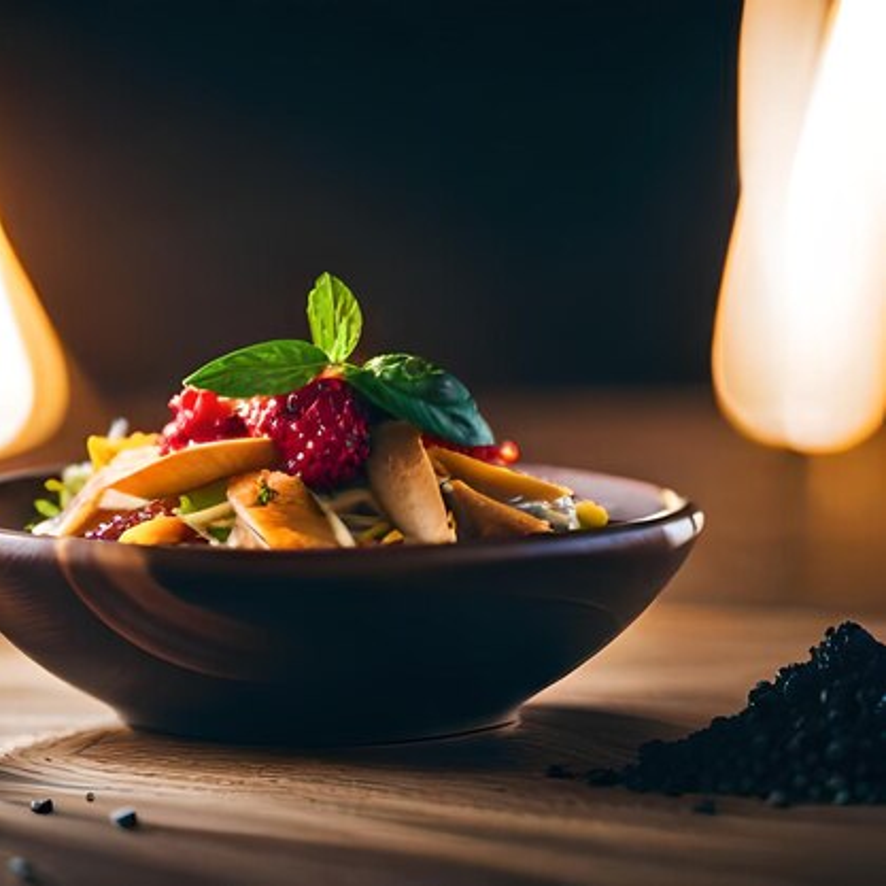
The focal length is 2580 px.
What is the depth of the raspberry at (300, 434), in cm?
49.0
